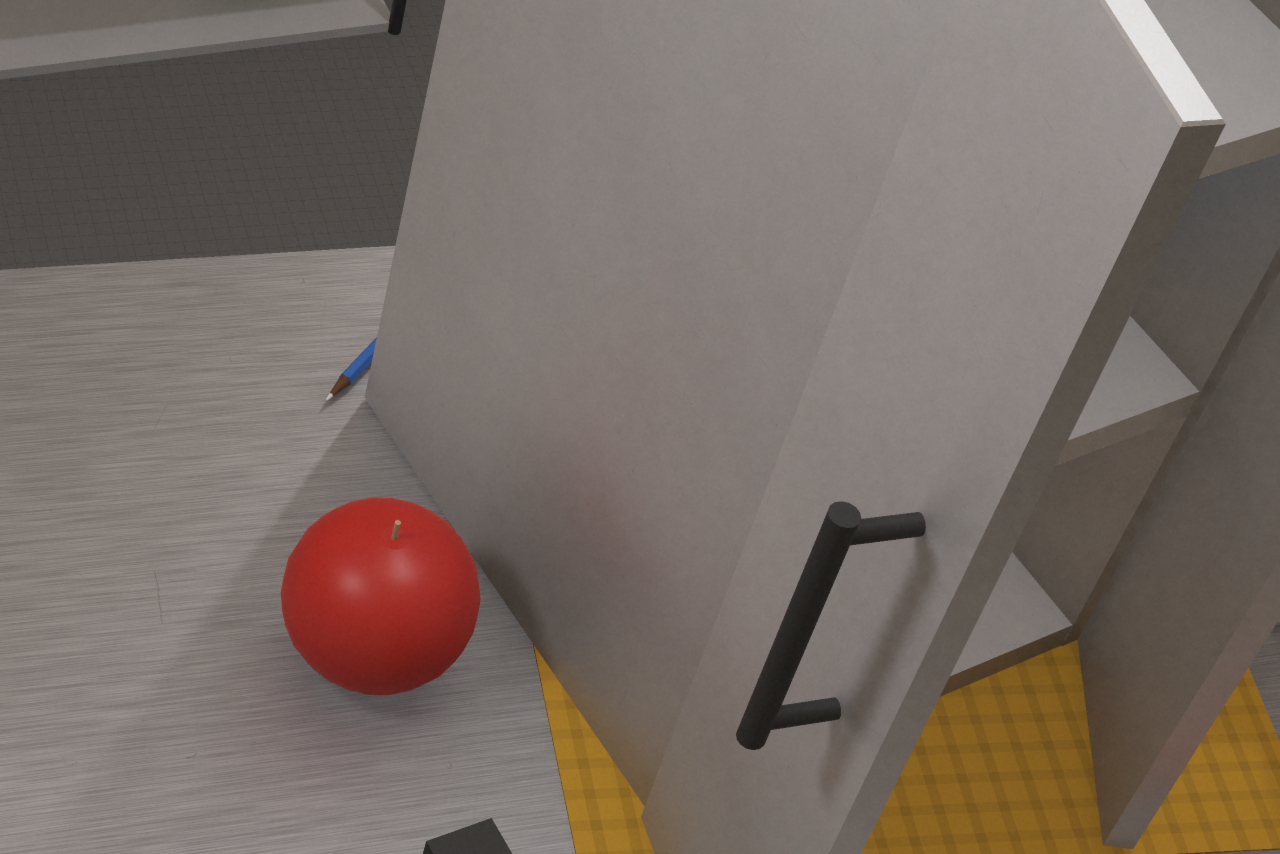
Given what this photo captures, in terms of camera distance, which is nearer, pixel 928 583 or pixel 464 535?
pixel 928 583

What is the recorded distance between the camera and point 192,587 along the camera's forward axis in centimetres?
114.4

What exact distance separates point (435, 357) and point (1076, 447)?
28.7 centimetres

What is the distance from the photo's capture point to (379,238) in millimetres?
2491

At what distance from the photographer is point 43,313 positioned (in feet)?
4.043

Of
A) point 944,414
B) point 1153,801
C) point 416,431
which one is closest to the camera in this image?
point 944,414

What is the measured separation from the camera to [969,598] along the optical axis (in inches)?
32.74

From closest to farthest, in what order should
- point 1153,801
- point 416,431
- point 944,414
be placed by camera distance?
point 944,414
point 1153,801
point 416,431

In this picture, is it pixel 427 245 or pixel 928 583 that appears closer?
pixel 928 583

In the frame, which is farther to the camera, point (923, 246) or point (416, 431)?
point (416, 431)

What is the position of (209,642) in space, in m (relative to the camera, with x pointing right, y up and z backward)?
(-0.185, -0.093, -1.126)

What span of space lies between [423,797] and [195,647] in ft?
0.393

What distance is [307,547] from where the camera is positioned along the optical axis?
1091 mm

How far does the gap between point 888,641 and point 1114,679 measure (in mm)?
326

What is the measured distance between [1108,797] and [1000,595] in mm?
114

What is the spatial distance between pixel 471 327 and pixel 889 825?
28.1 cm

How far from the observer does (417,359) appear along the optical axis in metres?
1.179

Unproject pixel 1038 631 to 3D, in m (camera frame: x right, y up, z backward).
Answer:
(0.184, -0.094, -1.210)

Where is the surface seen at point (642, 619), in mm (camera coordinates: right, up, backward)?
(1, -79, -1071)

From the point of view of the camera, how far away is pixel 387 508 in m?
1.099

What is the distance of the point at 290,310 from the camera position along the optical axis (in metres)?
1.268

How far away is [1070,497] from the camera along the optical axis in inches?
46.93

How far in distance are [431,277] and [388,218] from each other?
4.532ft
